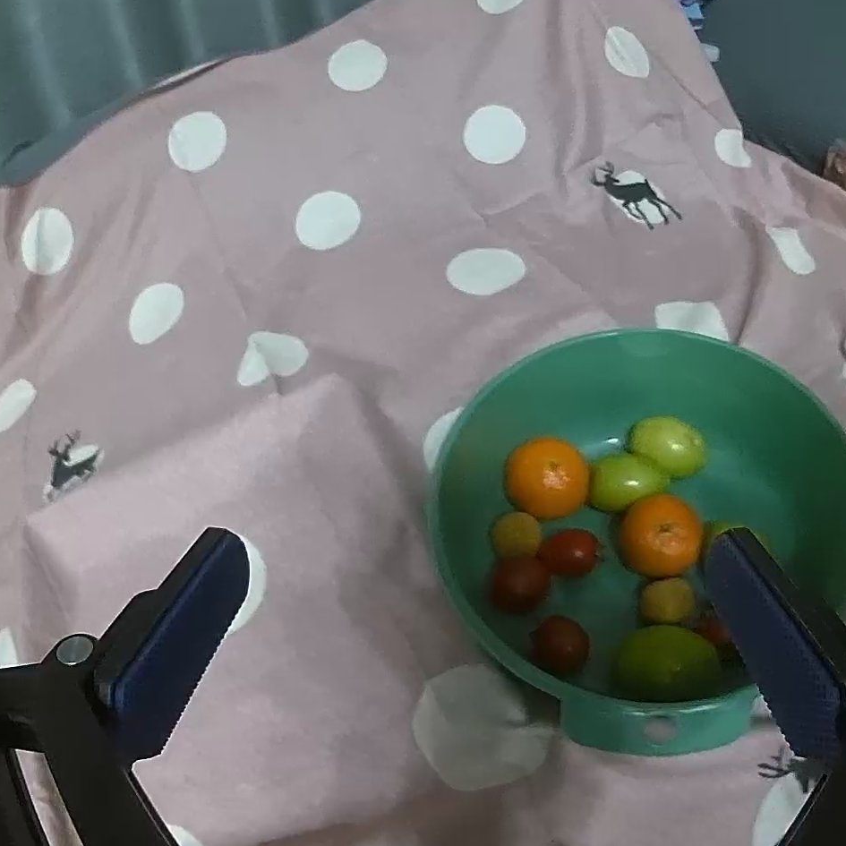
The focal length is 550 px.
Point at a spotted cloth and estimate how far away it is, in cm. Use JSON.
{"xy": [238, 315], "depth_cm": 46.6}
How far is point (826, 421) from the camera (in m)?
0.235
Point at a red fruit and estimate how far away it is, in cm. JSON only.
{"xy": [571, 553], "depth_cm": 26.5}
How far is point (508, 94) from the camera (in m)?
0.552
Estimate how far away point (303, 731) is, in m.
0.225
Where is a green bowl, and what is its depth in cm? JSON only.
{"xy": [785, 473], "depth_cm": 27.1}
